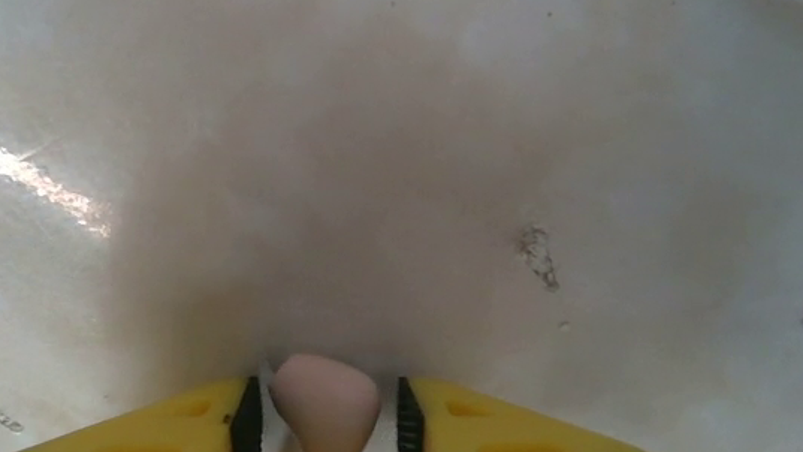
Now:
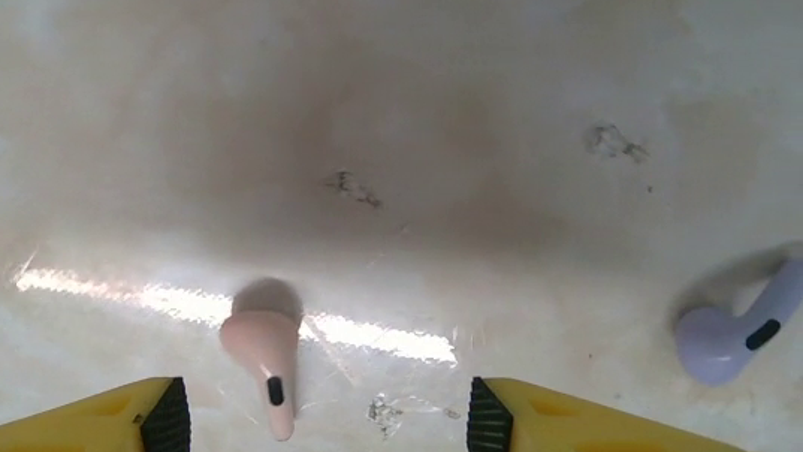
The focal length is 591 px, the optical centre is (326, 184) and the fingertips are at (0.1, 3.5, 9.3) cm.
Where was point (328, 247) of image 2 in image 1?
[465, 313]
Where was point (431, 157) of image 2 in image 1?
[646, 258]
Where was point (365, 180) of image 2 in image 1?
[557, 251]
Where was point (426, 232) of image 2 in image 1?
[585, 341]
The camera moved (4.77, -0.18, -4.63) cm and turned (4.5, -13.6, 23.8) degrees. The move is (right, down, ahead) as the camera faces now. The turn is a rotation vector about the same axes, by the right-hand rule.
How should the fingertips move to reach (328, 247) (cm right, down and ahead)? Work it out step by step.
Match in image 1: (465, 313)
Lens distortion: small
Corrected for the turn = (465, 313) rotated by (-4.5, 13.6, -23.8) degrees = (682, 270)
Disparity in x = 682 - 328 = 354 px
Pixels from centre = 682 - 326 = 356 px
Depth = (focal length * move right - pixels from centre * move ahead) / disparity = (591 * 4.77 - 356 * (-4.63)) / 354 = (2819.07 - (-1648.28)) / 354 = 4467.35 / 354 = 12.6 cm
Right of the camera = (x - centre x) * depth / focal length = (328 - 326) * 12.6 / 591 = 0.0 cm
Down from the camera = (y - centre y) * depth / focal length = (247 - 184) * 12.6 / 591 = 1.3 cm
From the fingertips = (right, down, depth) - fingertips = (0.0, 1.3, 12.6) - (0.1, 3.5, 9.3) = (-0.1, -2.2, 3.3) cm
Would closing now pinch that exact spot? no
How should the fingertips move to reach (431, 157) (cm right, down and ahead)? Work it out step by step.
Match in image 1: (646, 258)
Lens distortion: small
Corrected for the turn = (646, 258) rotated by (-4.5, 13.6, -23.8) degrees = (871, 128)
Disparity in x = 871 - 431 = 440 px
Pixels from centre = 871 - 326 = 545 px
Depth = (focal length * move right - pixels from centre * move ahead) / disparity = (591 * 4.77 - 545 * (-4.63)) / 440 = (2819.07 - (-2523.35)) / 440 = 5342.42 / 440 = 12.1 cm
Right of the camera = (x - centre x) * depth / focal length = (431 - 326) * 12.1 / 591 = 2.1 cm
Down from the camera = (y - centre y) * depth / focal length = (157 - 184) * 12.1 / 591 = -0.6 cm
From the fingertips = (right, down, depth) - fingertips = (2.1, -0.6, 12.1) - (0.1, 3.5, 9.3) = (2.0, -4.1, 2.8) cm
Would closing now pinch that exact spot? no
